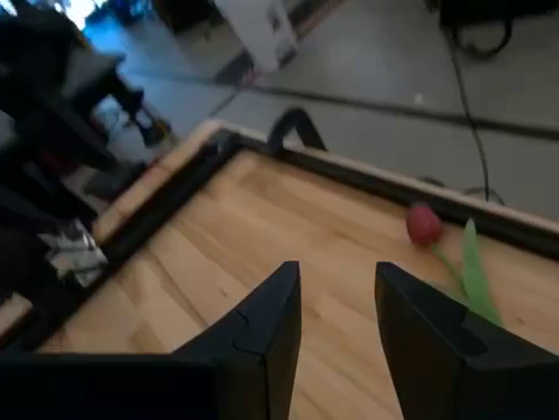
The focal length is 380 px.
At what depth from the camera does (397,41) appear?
237.9cm

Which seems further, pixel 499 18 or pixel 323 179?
pixel 499 18

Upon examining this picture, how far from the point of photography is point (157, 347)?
464mm

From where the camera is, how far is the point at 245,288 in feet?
1.516

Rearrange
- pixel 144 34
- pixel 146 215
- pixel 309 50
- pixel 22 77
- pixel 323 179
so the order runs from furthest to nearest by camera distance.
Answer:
pixel 144 34, pixel 309 50, pixel 146 215, pixel 323 179, pixel 22 77

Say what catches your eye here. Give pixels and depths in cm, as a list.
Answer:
- bud (424, 224): 37.1 cm

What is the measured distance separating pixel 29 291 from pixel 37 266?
0.036 m

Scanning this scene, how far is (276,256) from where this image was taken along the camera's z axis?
1.554 ft

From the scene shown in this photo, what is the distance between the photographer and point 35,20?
240mm

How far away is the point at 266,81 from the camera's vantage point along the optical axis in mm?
2835

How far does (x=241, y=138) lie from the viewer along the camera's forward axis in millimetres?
664

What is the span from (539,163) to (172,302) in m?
1.409

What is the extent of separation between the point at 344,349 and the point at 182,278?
0.260 metres

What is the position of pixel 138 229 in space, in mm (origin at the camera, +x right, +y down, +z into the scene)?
(-228, 31, 630)

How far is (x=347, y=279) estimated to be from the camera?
15.94 inches

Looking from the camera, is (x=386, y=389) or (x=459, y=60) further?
(x=459, y=60)

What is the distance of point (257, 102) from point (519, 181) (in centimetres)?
182.3

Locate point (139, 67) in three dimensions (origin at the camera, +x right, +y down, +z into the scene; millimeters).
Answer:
(-1640, -1676, 4553)
